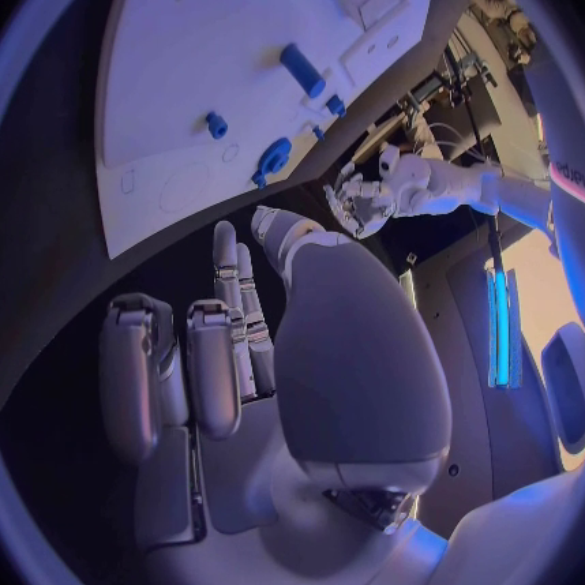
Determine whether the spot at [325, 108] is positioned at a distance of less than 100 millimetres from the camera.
no
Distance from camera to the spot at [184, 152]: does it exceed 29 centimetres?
no
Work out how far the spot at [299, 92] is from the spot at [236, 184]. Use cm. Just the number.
15
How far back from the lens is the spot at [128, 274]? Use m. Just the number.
0.21
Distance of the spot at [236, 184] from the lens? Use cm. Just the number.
27
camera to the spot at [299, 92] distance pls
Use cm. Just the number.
16
